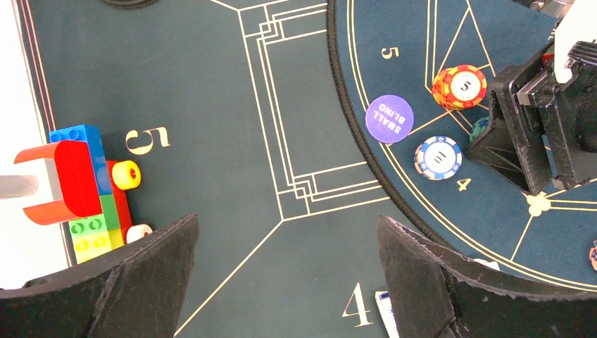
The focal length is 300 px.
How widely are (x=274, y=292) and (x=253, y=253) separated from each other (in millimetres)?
45

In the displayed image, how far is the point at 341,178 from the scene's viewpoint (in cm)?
30.5

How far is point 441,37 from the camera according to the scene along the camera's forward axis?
0.300 m

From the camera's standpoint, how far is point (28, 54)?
1.024 feet

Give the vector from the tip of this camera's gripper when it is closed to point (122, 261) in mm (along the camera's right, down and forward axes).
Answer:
(-44, 2, -61)

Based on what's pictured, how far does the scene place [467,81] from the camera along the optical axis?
28.0cm

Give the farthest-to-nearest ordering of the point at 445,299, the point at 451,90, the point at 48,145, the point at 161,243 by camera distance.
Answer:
the point at 451,90 > the point at 48,145 > the point at 161,243 > the point at 445,299

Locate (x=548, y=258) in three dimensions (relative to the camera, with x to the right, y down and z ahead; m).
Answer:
(0.245, 0.086, 0.298)

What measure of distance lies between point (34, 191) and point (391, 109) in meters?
0.300

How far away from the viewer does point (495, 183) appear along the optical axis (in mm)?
299

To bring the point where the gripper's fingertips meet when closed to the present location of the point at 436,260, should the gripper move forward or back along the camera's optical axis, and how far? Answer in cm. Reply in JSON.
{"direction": "back", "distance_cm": 6.0}

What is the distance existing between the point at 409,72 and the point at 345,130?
0.283 ft

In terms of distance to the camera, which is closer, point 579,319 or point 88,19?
point 579,319

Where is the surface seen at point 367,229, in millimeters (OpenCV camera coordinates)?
(64, 59, 305)

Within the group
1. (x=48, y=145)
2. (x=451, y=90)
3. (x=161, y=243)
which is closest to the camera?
(x=161, y=243)

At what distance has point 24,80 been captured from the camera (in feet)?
1.023

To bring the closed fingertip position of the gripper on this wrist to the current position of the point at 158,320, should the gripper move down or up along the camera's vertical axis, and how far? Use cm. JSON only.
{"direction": "down", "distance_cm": 2.8}

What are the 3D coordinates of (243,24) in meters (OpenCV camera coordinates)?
(-0.061, -0.150, 0.308)

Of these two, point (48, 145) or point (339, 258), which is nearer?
point (48, 145)

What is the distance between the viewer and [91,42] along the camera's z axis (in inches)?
12.24

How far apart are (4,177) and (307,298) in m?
0.261

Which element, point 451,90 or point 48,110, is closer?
point 451,90

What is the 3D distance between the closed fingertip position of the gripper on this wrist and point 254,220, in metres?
0.166

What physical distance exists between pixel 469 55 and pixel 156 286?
0.331 meters

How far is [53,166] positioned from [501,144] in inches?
13.58

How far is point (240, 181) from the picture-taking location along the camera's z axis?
0.308 metres

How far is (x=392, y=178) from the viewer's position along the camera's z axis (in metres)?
0.302
